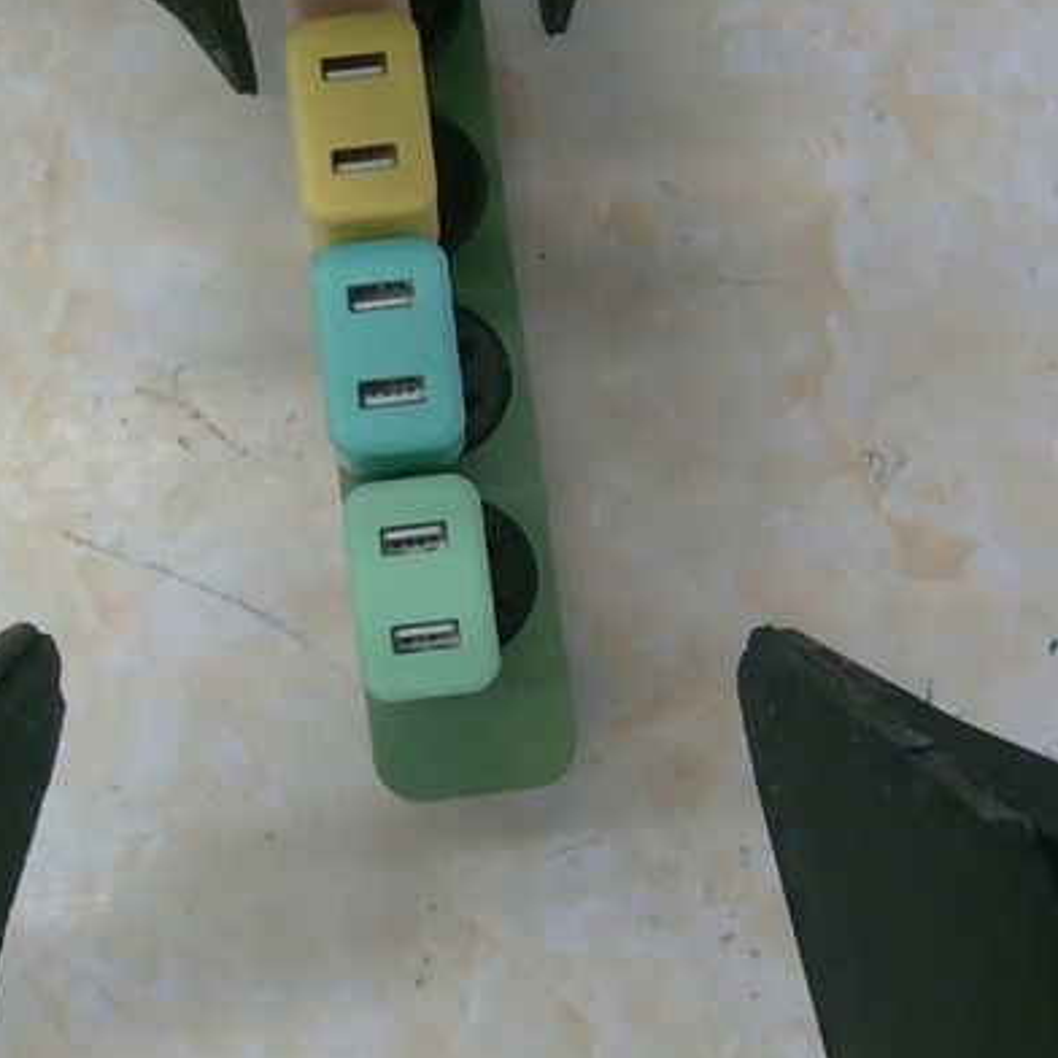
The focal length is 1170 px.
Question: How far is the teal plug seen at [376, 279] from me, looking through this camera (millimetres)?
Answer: 215

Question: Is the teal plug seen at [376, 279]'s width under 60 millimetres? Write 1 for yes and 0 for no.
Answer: 1

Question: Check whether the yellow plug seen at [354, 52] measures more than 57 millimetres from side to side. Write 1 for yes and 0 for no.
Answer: 0

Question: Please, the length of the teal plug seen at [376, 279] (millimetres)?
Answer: 42

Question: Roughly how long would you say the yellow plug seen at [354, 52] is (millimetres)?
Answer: 43

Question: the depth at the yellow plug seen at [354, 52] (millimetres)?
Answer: 219

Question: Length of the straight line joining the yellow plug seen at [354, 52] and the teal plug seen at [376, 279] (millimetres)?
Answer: 44

